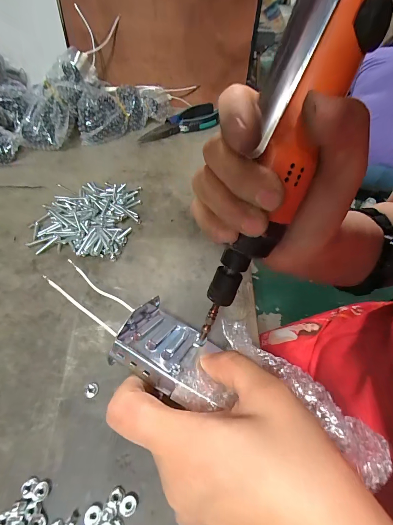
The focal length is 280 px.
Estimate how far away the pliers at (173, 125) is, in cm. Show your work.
Edge pixels: (139, 138), (218, 121)
Physical span parallel to the image plane ~ 13.1 cm
Span in pixels = sqrt((218 - 139)**2 + (138 - 121)**2) = 81 px
Depth = focal length * physical span / span in pixels = 280 * 13.1 / 81 = 45.3 cm
